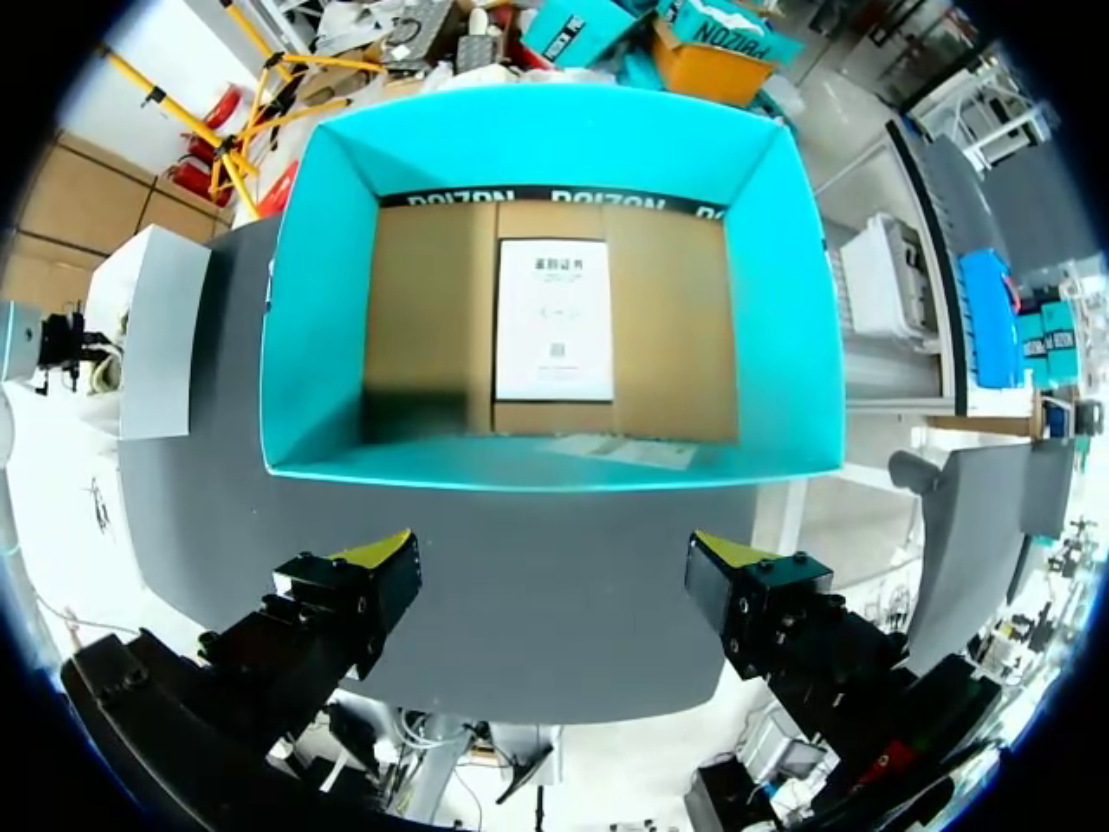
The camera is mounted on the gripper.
From the image, the width of the white card seen at column 551, row 293 is estimated at 10.9 centimetres.
The z-distance from the camera to the white card seen at column 551, row 293 is 34.4 centimetres.
The teal box seen at column 375, row 156 is at a depth of 24.9 centimetres.
The shoebox seen at column 598, row 319 appears at a camera distance of 34.5 centimetres.
